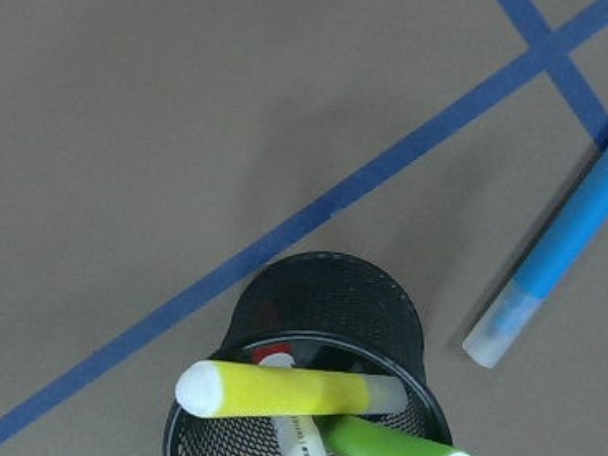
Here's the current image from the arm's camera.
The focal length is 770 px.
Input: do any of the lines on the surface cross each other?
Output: yes, at the top right
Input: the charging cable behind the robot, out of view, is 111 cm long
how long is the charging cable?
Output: 111 cm
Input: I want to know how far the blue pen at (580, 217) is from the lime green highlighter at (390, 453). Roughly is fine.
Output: 126 mm
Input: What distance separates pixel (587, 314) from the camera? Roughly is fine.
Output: 317 mm
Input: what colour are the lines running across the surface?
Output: blue
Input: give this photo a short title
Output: markers and a mesh cup
